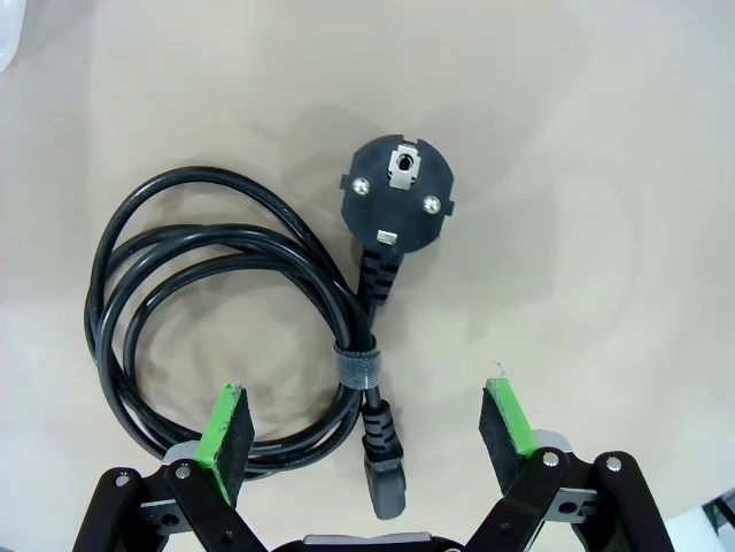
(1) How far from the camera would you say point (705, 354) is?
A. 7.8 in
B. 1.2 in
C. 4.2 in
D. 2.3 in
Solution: A
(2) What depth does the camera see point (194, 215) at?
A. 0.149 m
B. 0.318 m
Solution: A
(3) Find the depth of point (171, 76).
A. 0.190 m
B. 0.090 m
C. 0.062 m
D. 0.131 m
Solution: D
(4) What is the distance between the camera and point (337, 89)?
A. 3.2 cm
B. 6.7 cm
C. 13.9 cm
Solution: C
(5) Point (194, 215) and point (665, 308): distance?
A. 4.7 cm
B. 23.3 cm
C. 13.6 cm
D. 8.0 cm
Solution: B
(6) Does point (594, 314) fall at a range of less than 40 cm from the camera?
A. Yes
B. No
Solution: A
